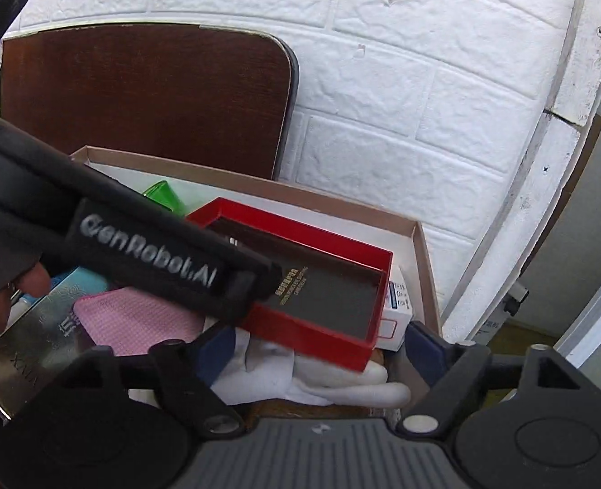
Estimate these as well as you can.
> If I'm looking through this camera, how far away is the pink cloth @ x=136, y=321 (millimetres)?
143 mm.
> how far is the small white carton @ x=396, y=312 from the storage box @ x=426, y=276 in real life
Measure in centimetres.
4.2 cm.
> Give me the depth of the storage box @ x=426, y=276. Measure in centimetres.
19.6 cm.
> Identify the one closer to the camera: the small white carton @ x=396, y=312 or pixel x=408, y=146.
The small white carton @ x=396, y=312.
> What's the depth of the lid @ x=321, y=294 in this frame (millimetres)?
170 mm.
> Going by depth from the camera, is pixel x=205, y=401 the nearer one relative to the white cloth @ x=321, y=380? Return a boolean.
True
